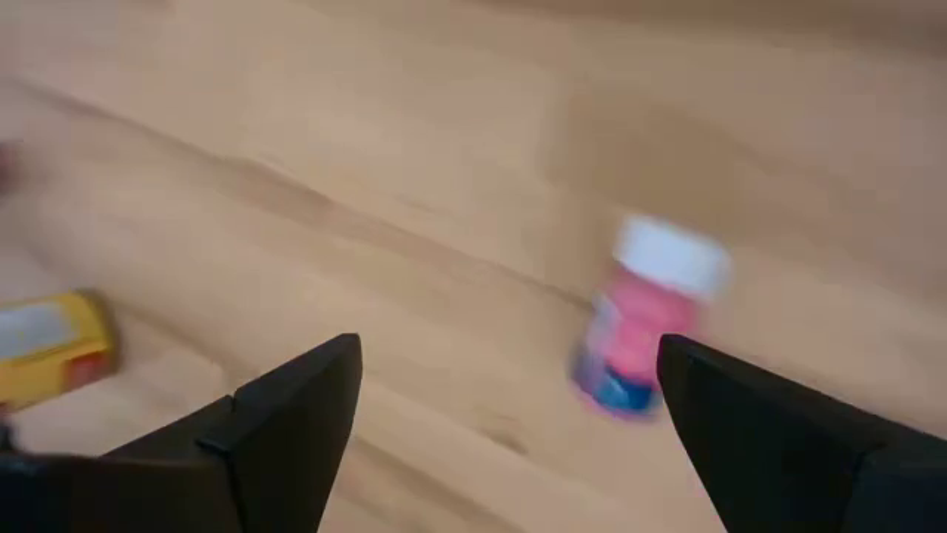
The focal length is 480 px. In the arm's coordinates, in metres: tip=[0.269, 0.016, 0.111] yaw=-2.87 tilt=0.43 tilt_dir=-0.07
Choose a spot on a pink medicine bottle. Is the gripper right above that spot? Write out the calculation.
Pink medicine bottle: at (672, 267)
Going straight down, the gripper lands at: (599, 257)
Error right in the picture ≈ 0.030 m
Error up in the picture ≈ 0.004 m
Picture right, in the arm's axes = (cos(yaw), sin(yaw)) = (cos(-2.87), sin(-2.87)) = (-0.963, -0.268)
Picture up, in the arm's axes = (-sin(yaw), cos(yaw)) = (0.268, -0.963)
Move = error right × picture right + error up × picture up = 0.030 × (-0.963, -0.268) + 0.004 × (0.268, -0.963) = (-0.028, -0.012) m
Goal = tip + move = (0.269, 0.016) + (-0.028, -0.012) = (0.241, 0.004) m
Distance to move = √((-0.028)² + (-0.012)²) = 0.030 m
Lined up (within 0.02 m)? 0.030 ≥ 0.02, so no
